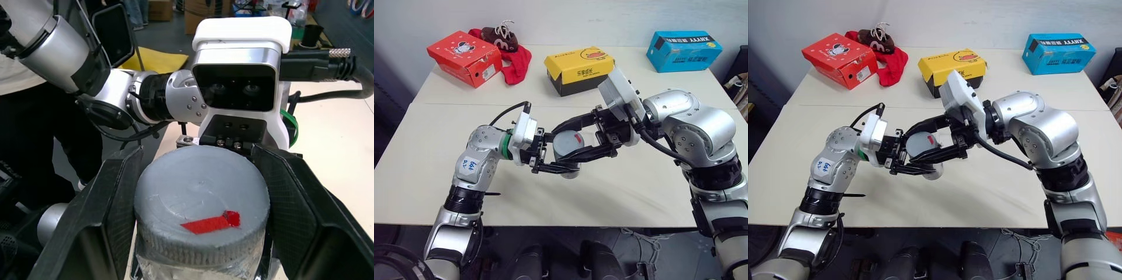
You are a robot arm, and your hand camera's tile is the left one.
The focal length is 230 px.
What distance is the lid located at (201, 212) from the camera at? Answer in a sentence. The lid located at (201, 212) has a depth from the camera of 2.8 in.
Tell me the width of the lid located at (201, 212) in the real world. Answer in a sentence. The lid located at (201, 212) has a width of 1.7 in.
